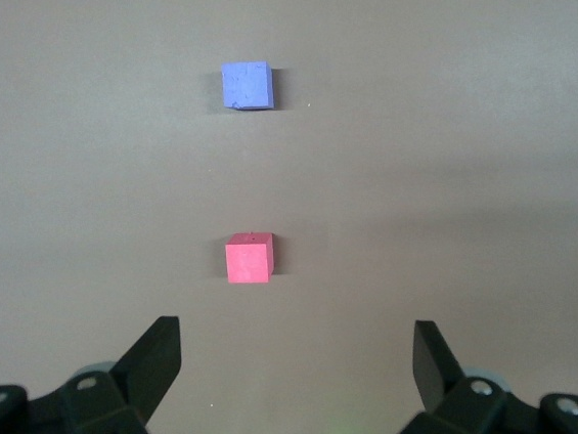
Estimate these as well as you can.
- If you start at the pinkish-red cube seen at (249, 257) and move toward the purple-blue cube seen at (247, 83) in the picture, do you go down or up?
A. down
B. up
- B. up
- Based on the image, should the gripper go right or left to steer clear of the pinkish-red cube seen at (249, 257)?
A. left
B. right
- B. right
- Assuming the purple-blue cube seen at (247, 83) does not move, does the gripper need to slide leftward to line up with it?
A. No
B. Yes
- B. Yes
